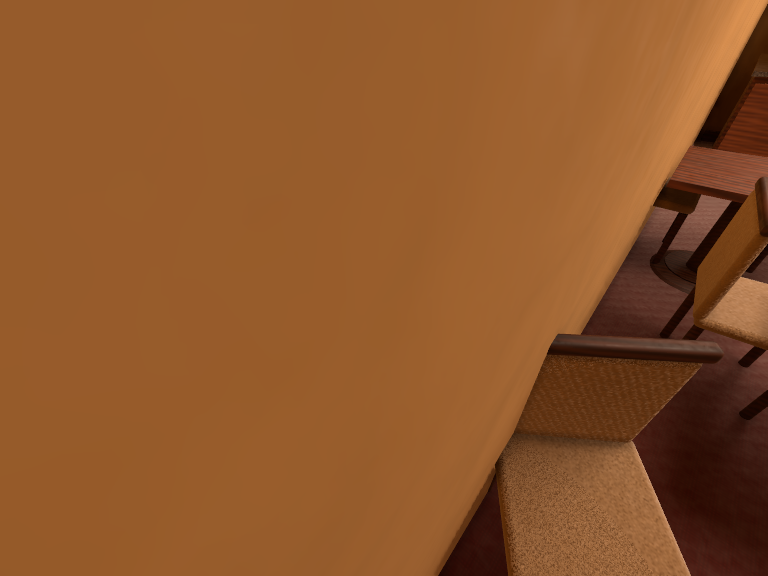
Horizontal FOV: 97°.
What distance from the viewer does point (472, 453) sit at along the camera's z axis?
60.7 cm

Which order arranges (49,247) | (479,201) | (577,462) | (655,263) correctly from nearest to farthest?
(49,247)
(479,201)
(577,462)
(655,263)

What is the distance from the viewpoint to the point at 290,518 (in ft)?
0.577

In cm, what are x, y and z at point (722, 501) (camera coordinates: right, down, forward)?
(144.3, 91.0, 144.9)

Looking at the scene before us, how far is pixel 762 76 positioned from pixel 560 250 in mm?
4625

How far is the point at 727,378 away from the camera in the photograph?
73.94 inches

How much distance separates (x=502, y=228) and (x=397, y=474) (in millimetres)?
222

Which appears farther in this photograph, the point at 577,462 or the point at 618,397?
the point at 577,462

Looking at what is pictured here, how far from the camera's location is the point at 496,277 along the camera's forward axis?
27.5 centimetres

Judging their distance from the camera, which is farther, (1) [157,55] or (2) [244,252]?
(2) [244,252]

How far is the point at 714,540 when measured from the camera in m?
1.352

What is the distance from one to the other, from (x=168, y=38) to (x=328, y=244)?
0.064 m

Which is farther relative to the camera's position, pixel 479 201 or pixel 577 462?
pixel 577 462

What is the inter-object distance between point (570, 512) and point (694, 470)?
1013 millimetres

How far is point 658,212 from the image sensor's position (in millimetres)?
3197

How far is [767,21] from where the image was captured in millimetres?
3671

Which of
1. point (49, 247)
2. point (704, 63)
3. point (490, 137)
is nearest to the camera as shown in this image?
point (49, 247)

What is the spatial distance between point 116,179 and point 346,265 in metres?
0.073

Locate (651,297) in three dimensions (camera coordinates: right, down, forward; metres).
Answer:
(1.868, 0.066, 2.373)

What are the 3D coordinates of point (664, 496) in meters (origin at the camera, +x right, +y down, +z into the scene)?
(1.217, 0.905, 1.474)

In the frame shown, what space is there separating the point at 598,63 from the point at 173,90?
296mm

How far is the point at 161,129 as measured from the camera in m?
0.066

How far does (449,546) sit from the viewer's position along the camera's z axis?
113.3 cm
